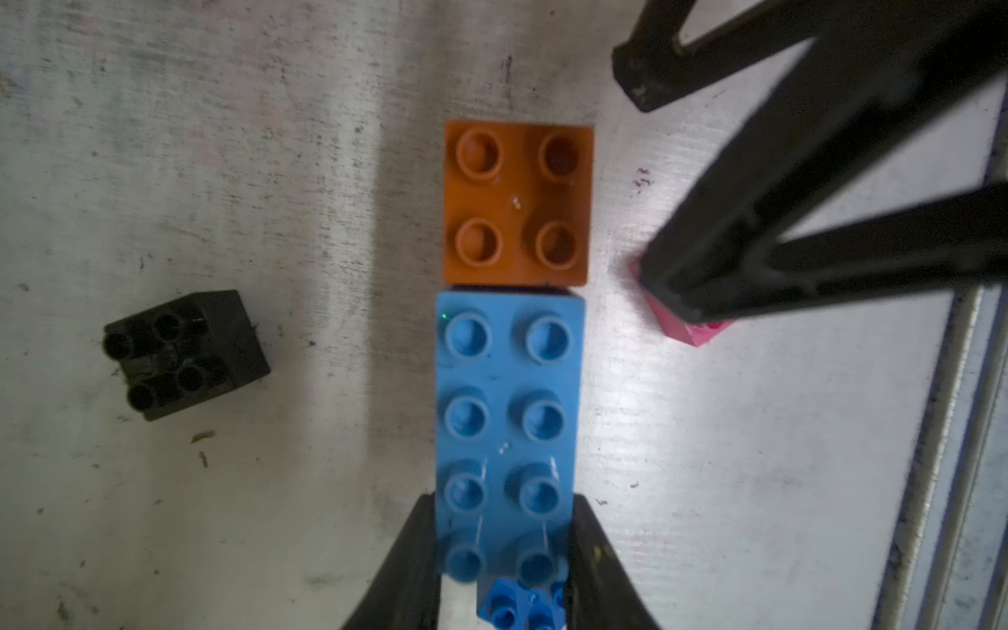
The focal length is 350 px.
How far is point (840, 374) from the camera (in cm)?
14.3
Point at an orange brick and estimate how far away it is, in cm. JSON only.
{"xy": [517, 202], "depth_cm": 7.8}
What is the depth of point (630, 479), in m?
0.144
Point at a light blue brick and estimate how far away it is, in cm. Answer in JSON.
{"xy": [510, 392], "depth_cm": 8.1}
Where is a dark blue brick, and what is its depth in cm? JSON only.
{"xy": [518, 605], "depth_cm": 12.5}
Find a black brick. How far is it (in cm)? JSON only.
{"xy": [186, 355], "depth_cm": 11.2}
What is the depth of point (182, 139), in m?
0.121
